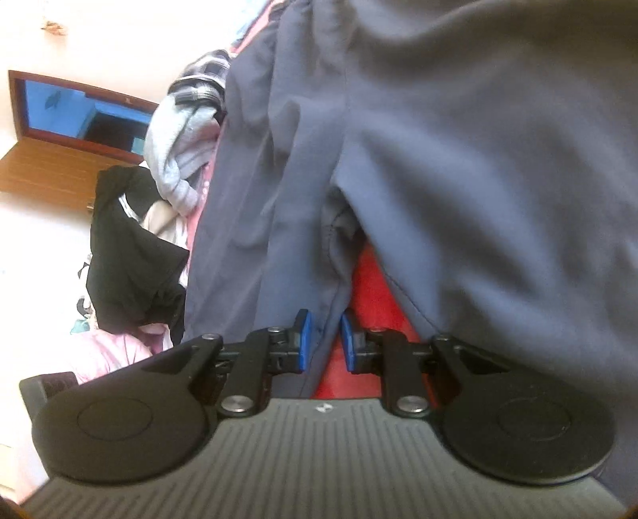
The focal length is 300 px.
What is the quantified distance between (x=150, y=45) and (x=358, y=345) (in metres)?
1.892

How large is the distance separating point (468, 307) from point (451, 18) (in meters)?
0.136

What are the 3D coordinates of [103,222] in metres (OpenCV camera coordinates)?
(-0.413, -0.056, 0.449)

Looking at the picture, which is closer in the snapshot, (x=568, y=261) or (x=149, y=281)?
(x=568, y=261)

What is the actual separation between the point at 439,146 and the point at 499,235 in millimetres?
43

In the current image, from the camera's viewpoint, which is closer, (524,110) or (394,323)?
(524,110)

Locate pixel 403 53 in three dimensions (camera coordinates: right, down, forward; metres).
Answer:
(0.042, -0.105, 0.129)

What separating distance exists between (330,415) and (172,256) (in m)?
0.428

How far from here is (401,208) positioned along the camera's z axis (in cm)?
12.0

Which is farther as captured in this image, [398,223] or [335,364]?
[335,364]

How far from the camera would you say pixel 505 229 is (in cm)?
8.8

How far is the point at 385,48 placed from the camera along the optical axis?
0.140 meters

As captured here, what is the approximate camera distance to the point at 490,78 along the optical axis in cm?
9.3

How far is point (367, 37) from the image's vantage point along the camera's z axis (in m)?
0.155

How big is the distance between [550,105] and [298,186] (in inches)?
5.35

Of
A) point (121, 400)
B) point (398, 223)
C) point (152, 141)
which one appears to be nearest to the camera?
point (121, 400)

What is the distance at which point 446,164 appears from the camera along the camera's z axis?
0.105m

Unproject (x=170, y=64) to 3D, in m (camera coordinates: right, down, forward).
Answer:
(-0.897, -1.104, 1.330)

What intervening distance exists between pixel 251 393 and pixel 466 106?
12.4cm

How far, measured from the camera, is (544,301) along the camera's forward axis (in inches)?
3.11

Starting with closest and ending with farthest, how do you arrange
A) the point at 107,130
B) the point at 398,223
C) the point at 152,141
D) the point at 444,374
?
the point at 444,374 < the point at 398,223 < the point at 152,141 < the point at 107,130

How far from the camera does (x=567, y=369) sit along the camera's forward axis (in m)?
0.070

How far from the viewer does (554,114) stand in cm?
7.8
